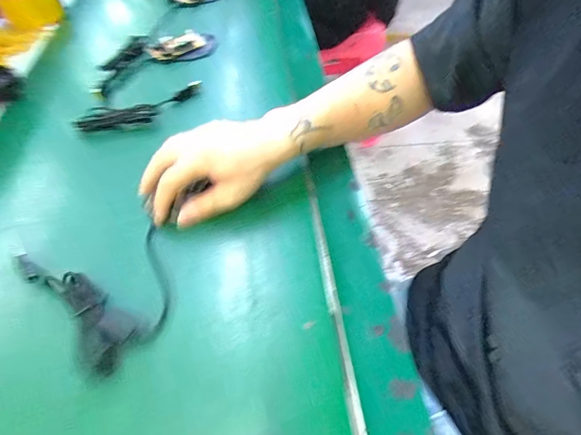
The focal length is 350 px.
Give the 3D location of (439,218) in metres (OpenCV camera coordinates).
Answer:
(0.559, 0.002, 1.325)

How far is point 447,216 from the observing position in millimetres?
1331

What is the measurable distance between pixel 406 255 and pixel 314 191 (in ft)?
3.052

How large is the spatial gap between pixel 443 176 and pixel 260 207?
1299 mm

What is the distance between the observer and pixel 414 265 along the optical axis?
1200mm

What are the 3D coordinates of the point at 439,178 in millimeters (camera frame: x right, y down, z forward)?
(624, -163, 1480)

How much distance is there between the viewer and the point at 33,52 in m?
0.608

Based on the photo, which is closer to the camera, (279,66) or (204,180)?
(204,180)

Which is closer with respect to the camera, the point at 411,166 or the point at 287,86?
the point at 287,86

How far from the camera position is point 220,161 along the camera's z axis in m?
0.341

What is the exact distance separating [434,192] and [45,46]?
4.262ft

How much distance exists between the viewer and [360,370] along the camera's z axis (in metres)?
0.274

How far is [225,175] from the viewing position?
339 mm

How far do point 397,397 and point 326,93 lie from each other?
29.7 centimetres

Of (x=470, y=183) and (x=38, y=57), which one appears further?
(x=470, y=183)

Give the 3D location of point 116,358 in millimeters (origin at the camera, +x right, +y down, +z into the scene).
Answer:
(-139, 113, 283)

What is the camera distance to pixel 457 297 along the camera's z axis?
352 mm

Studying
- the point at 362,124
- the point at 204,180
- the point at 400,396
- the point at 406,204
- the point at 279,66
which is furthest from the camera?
the point at 406,204

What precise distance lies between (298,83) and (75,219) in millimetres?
559

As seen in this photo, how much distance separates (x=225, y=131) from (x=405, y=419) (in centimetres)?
29.1

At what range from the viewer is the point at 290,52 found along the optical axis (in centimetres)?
75.5

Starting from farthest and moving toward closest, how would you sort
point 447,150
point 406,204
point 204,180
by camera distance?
1. point 447,150
2. point 406,204
3. point 204,180

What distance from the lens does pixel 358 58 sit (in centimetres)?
133.4
